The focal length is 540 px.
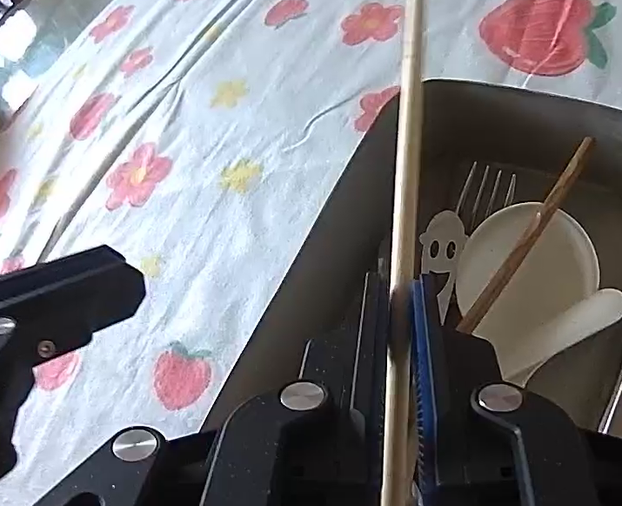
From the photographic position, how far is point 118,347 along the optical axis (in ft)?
0.928

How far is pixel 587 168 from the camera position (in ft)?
0.658

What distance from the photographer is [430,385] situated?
3.46 inches

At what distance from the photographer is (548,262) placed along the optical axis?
0.613ft

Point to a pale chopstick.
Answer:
[406,183]

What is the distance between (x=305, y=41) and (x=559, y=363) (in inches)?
10.36

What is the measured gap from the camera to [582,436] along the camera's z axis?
71mm

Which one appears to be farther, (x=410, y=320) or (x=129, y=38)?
(x=129, y=38)

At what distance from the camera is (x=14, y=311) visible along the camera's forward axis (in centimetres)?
12.7

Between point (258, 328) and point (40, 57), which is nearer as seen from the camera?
point (258, 328)

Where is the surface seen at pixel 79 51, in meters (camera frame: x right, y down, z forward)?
(-0.243, -0.191, 0.484)

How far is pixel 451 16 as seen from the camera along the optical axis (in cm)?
30.3

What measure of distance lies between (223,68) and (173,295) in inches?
6.85

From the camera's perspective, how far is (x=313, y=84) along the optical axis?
0.320m

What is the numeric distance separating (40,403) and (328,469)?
277 mm

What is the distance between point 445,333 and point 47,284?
0.351 feet

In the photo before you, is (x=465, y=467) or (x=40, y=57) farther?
(x=40, y=57)

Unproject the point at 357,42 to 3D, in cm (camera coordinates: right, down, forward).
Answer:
(2.8, -13.4, 32.4)
